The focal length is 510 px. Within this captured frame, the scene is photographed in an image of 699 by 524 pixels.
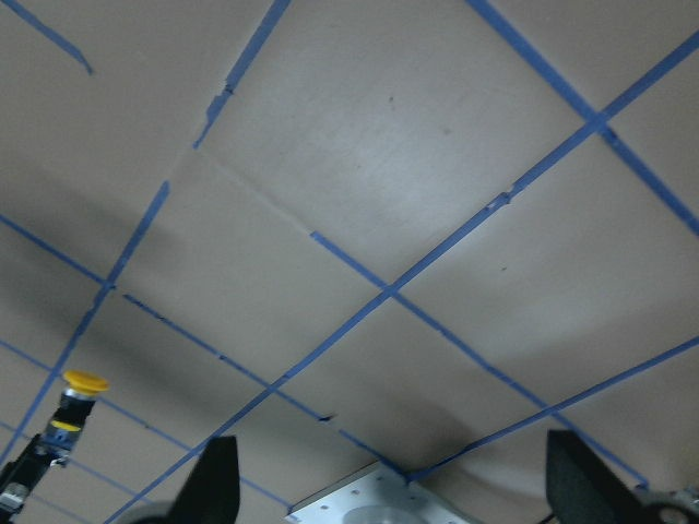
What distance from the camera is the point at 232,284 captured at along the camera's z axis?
1.864ft

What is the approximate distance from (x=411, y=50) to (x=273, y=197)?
186 mm

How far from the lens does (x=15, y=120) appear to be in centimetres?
48.9

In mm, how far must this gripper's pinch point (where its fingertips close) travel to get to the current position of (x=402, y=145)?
317

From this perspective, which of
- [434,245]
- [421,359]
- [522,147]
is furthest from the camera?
[421,359]

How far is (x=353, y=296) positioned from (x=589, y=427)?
0.328 meters

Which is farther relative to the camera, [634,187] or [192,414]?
[192,414]

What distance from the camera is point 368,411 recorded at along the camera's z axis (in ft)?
2.170

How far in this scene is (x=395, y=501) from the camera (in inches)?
29.94

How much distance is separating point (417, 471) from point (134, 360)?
42.2cm

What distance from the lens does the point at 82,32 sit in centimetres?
42.5

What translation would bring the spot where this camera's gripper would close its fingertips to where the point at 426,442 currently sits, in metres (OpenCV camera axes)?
(0.088, 0.184, 0.519)

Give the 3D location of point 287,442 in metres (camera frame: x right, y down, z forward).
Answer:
(-0.093, 0.263, 0.741)

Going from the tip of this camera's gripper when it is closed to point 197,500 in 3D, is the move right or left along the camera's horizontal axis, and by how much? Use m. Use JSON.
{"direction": "left", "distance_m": 0.046}

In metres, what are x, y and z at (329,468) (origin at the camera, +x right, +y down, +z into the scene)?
(-0.034, 0.311, 0.763)

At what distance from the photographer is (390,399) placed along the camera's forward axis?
63.8cm

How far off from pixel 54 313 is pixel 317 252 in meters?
0.386

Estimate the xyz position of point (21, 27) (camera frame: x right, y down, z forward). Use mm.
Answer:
(-283, -201, 432)

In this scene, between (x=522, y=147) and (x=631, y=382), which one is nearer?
(x=522, y=147)

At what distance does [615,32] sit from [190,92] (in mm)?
336

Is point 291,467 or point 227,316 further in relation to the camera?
point 291,467

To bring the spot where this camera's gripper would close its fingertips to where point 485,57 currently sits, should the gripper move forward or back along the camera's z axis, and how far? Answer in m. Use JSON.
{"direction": "forward", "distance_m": 0.220}

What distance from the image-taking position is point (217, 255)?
54.7 cm

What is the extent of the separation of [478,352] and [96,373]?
1.747 feet

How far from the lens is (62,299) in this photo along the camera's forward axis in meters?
0.638

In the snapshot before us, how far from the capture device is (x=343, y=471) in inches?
29.85

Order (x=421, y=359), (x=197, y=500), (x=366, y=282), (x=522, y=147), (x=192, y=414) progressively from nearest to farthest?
(x=197, y=500) → (x=522, y=147) → (x=366, y=282) → (x=421, y=359) → (x=192, y=414)
